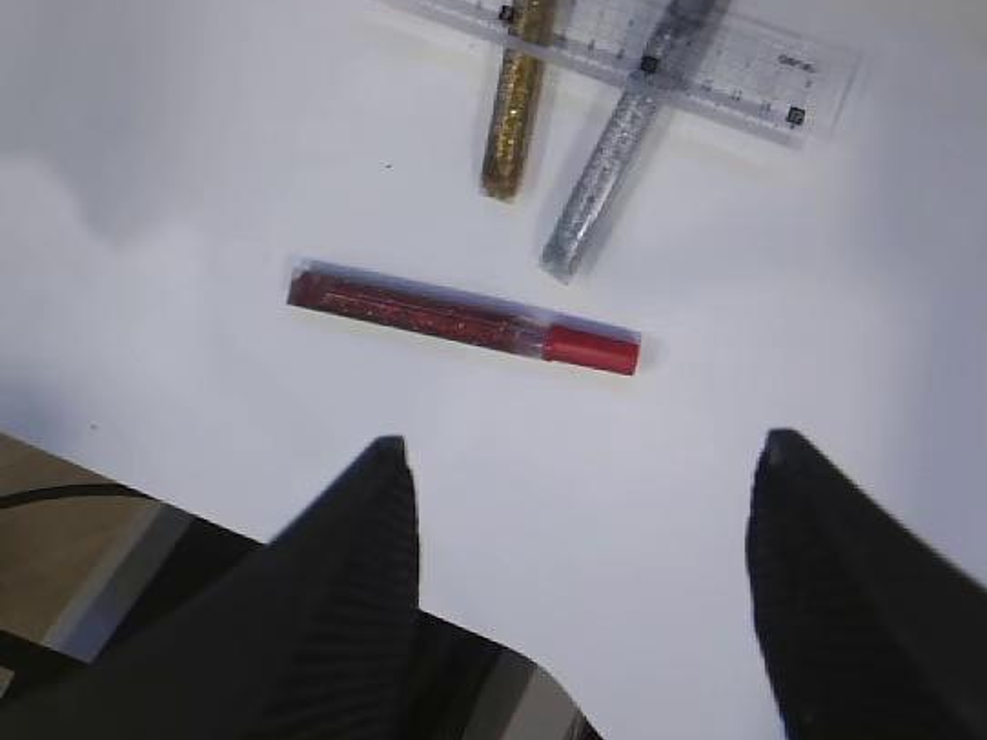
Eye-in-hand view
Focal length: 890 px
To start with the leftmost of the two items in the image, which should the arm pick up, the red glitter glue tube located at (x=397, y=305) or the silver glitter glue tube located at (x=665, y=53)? the red glitter glue tube
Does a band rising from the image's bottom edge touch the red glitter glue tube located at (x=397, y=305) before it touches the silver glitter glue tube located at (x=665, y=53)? yes
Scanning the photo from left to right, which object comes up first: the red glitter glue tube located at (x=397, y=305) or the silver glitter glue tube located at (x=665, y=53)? the red glitter glue tube
